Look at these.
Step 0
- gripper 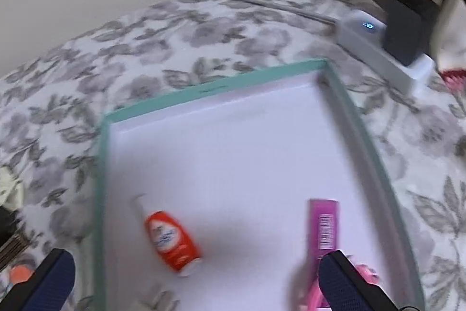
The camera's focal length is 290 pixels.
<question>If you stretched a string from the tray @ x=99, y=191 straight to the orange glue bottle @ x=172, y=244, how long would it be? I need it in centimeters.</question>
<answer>8.5 cm.</answer>
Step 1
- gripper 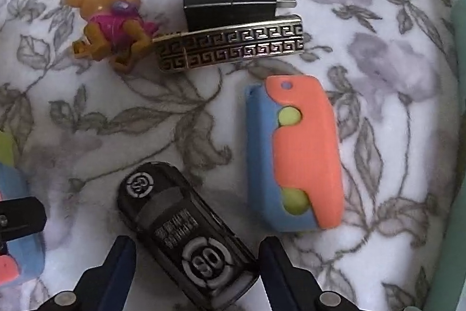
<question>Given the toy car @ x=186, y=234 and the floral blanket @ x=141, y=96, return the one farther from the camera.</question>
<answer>The floral blanket.</answer>
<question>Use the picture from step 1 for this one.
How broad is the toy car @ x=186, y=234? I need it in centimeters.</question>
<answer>3.1 cm.</answer>
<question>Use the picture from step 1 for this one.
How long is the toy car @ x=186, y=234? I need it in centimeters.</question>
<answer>7.0 cm.</answer>
